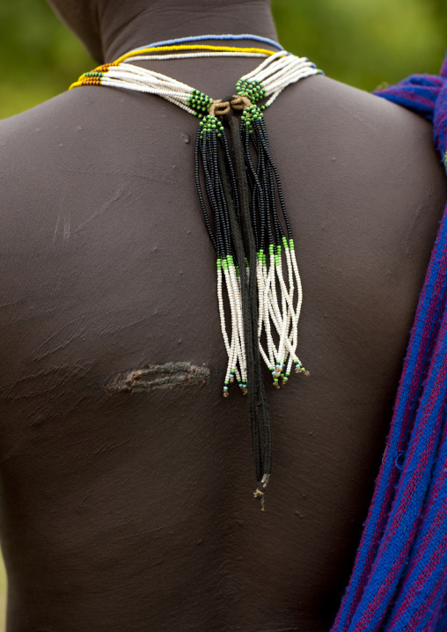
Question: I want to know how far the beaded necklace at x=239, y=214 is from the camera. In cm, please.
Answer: 68.5 cm.

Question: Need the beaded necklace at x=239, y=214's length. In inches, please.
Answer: 13.1 in.

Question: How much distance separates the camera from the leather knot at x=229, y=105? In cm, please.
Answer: 70.5 cm.

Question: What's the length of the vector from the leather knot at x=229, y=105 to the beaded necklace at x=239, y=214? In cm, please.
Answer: 8.4 cm.

